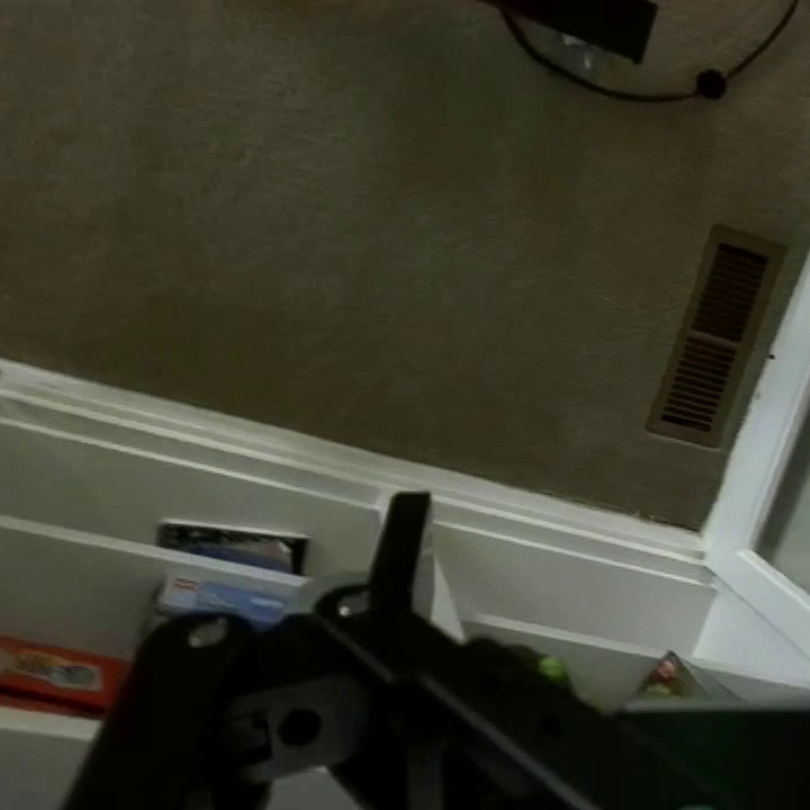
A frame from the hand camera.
Give an estimate of the overall length of the floor vent.
(a) 0.33 metres
(b) 0.21 metres
(c) 0.51 metres
(d) 0.14 metres
Answer: a
